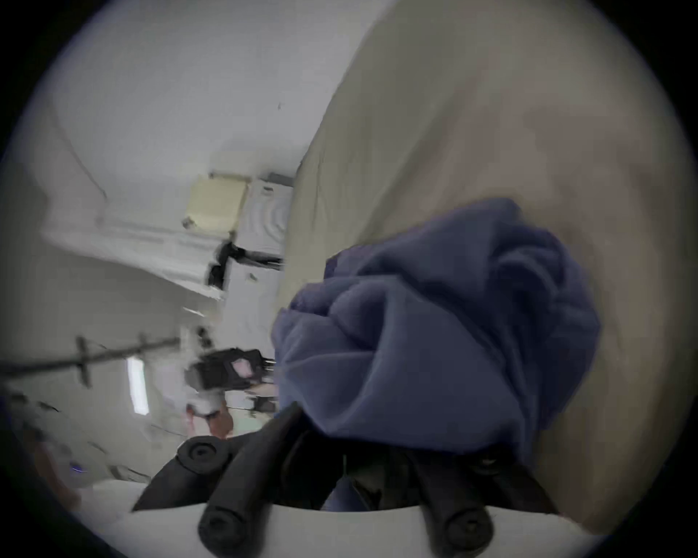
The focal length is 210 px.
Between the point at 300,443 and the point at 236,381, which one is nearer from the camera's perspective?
the point at 300,443

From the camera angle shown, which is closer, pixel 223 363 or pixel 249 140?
pixel 223 363

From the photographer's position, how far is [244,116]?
0.840 metres

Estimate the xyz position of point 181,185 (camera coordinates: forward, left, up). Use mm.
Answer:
(1297, 1470, 823)

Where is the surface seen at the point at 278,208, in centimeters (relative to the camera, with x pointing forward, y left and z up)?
(139.1, 51.5, 51.8)

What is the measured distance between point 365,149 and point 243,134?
129.9 centimetres

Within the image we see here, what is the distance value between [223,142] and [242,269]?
88.3 centimetres

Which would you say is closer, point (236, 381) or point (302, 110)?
point (236, 381)

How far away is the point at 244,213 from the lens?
1.367 m

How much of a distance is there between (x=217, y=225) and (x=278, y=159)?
2.233 ft

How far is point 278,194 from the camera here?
141.5 cm

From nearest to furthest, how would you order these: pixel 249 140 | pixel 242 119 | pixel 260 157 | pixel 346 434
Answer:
pixel 346 434 → pixel 242 119 → pixel 249 140 → pixel 260 157

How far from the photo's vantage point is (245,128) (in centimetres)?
93.7

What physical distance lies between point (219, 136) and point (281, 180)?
0.634 metres

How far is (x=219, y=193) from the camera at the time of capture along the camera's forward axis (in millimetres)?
1370

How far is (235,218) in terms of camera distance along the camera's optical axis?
54.52 inches

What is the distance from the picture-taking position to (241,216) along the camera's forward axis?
1.363 meters

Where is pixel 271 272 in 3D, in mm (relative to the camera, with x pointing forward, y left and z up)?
(1269, 502, 47)

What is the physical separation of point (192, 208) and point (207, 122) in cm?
77.5

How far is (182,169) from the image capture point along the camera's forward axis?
1121 mm

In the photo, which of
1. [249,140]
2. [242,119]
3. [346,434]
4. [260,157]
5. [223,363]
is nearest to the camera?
[346,434]

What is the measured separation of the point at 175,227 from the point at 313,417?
268.6 cm

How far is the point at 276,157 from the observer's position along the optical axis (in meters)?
1.231
